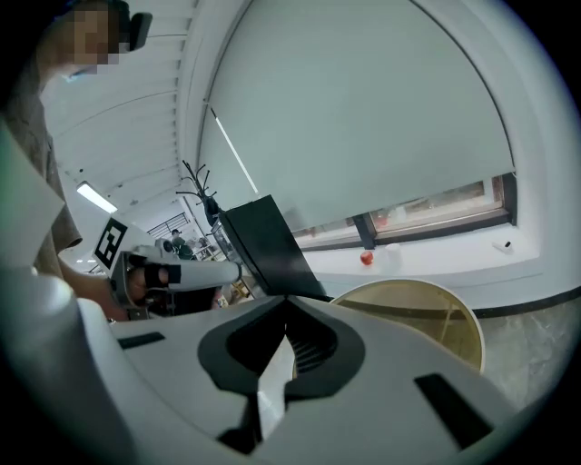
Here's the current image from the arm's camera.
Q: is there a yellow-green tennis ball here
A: No
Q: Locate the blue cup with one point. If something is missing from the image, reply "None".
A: None
Q: Find the distance between the red ball and the camera. If something is missing from the image, reply "None".
A: That's 75.5 centimetres.
